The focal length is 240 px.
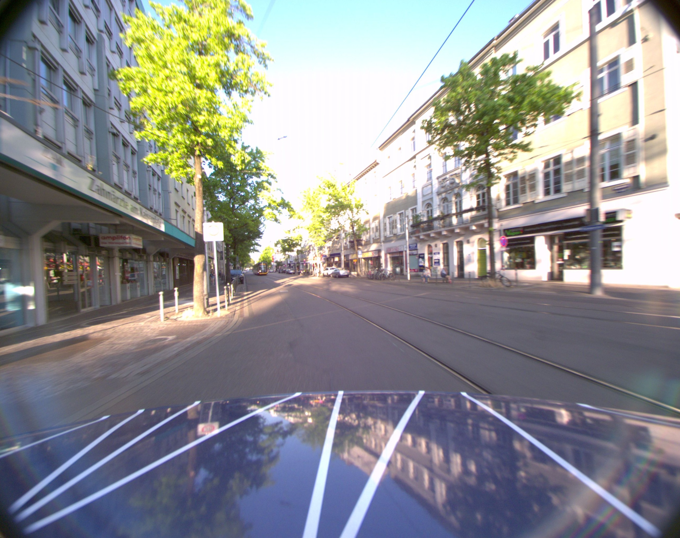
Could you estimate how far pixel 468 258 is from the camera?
65.4 feet

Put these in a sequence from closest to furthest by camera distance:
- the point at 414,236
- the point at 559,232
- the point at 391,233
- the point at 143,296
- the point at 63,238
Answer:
the point at 63,238 → the point at 559,232 → the point at 143,296 → the point at 414,236 → the point at 391,233

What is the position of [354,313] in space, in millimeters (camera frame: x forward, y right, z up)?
(8535, 486, -1485)

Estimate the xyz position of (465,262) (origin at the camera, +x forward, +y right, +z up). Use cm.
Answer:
(2030, 1055, 79)

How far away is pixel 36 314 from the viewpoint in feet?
22.8

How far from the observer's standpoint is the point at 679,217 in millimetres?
10573

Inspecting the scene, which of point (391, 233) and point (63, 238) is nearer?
point (63, 238)

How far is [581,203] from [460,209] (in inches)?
330

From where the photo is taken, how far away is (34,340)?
236 inches

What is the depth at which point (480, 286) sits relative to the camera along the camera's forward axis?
14.7m

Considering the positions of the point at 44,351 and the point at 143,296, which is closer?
the point at 44,351

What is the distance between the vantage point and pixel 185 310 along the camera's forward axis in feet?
33.8

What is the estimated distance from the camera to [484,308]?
8.31 m

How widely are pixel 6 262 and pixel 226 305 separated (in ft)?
21.1

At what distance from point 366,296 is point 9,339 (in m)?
11.8

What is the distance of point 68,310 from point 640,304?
23.0 m

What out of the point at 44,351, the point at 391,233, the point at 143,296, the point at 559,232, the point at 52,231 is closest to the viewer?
the point at 44,351

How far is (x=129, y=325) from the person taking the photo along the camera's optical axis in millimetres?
7489

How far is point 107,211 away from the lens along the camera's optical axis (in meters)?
6.51

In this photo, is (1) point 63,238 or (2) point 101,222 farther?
(1) point 63,238

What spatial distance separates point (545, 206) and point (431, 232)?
874 centimetres

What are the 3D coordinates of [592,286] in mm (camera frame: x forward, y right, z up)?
(9878, 10391, -620)

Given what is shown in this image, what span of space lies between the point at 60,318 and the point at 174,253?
39.7ft
